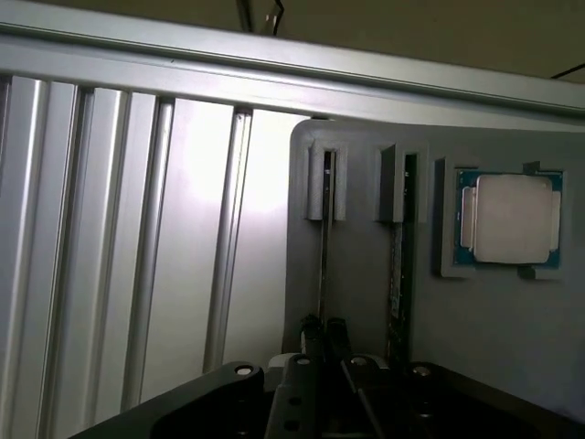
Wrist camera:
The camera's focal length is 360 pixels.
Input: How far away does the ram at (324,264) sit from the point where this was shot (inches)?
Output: Approximately 6.8 inches
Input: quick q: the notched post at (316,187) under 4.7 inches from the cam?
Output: No
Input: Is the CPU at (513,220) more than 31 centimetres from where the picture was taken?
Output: No
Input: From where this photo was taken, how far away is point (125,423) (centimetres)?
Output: Approximately 7.4 centimetres
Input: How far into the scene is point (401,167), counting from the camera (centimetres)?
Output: Approximately 15.8 centimetres
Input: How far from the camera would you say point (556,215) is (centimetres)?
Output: Approximately 17.0 centimetres
